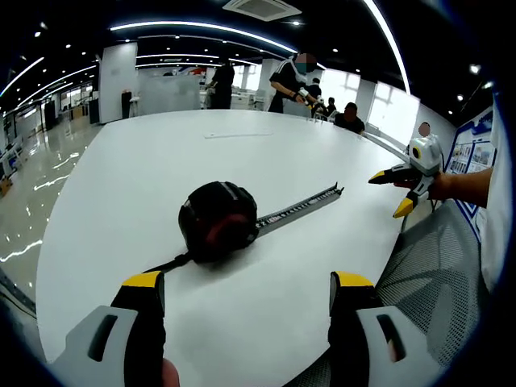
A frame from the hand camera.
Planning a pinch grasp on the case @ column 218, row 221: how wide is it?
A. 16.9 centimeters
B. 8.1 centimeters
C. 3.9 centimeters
B
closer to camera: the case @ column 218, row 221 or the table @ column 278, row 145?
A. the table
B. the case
B
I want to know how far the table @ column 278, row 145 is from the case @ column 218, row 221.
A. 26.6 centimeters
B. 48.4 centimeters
B
